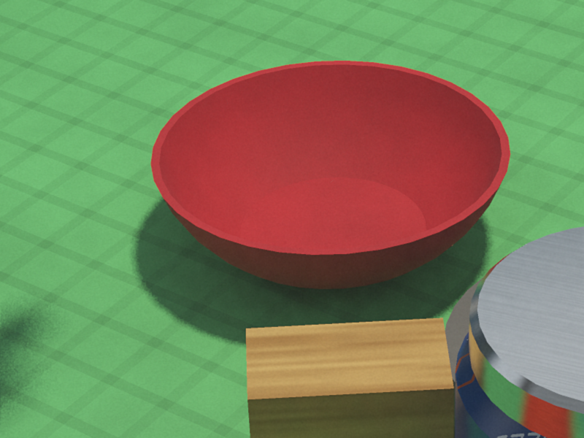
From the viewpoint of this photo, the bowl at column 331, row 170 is 76.8 centimeters away.
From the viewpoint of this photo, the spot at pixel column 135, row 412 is 66.6 centimeters away.
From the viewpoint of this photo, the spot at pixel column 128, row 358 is 68.9 centimeters away.
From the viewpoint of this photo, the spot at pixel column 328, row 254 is 66.9 centimeters away.
